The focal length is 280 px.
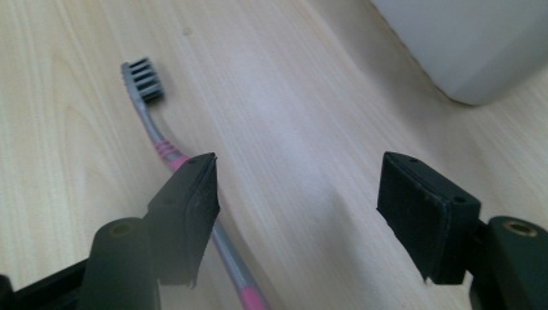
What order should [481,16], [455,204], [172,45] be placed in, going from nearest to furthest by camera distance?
[455,204], [481,16], [172,45]

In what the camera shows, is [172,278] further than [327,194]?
No

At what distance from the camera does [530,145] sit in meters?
0.149

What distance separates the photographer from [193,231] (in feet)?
0.242

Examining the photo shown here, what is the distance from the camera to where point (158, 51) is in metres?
0.174

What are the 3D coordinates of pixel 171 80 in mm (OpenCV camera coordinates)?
(-61, -44, 167)

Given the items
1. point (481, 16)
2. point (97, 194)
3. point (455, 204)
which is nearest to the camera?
point (455, 204)

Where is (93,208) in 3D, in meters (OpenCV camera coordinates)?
(-0.092, 0.028, 0.143)

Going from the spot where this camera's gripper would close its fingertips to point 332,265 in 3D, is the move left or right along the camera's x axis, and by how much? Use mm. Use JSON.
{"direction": "right", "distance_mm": 19}

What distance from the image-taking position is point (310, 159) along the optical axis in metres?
0.149

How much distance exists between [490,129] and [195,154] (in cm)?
16.1

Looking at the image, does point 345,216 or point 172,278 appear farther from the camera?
point 345,216

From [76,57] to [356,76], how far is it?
172mm

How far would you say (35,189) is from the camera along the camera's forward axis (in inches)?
5.78

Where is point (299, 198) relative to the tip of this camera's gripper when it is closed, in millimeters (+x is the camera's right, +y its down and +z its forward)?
(4, 16, 31)

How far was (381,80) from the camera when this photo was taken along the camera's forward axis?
16.3 centimetres

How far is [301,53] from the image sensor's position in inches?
6.72

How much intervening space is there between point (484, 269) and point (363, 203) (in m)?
0.077

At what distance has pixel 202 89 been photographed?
0.165 m

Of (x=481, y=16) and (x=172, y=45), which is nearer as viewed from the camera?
(x=481, y=16)

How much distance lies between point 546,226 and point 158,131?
0.202 m

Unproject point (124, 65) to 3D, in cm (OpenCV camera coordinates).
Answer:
(-8.5, -5.1, 16.0)

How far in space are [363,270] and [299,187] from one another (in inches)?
1.94

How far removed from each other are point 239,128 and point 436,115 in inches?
4.31

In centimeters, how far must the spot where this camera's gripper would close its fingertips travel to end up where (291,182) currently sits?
3.4

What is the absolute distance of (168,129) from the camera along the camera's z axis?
0.157m

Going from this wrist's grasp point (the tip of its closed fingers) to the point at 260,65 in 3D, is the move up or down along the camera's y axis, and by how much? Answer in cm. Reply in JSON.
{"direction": "up", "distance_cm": 6.0}
